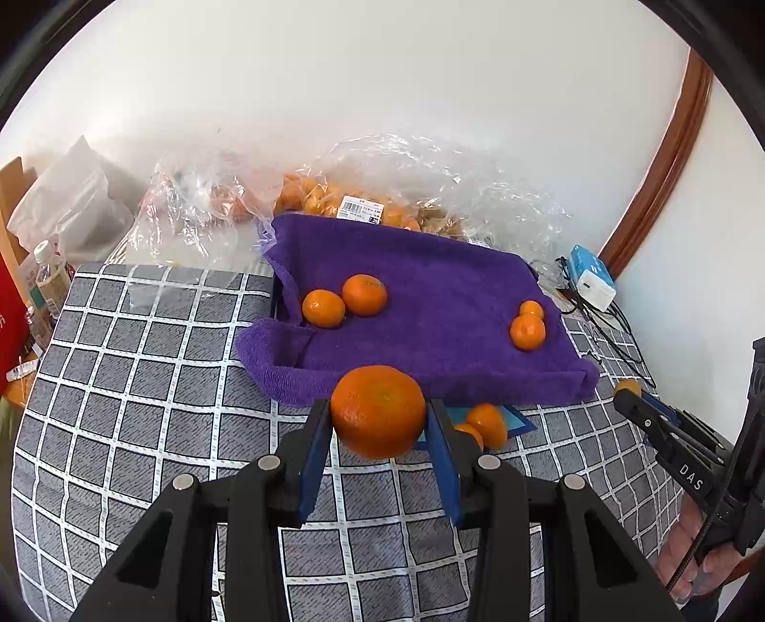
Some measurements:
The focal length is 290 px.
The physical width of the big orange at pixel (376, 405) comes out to 4 cm.
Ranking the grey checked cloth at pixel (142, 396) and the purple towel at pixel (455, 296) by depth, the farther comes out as the purple towel.
